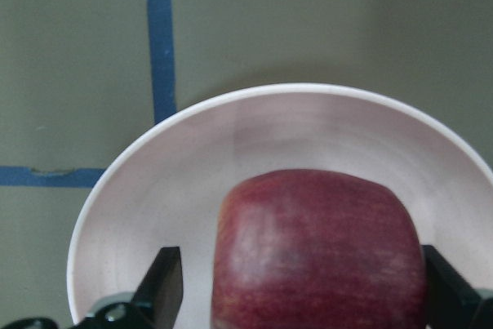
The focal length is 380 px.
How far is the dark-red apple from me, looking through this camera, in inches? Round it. Estimated at 4 inches.
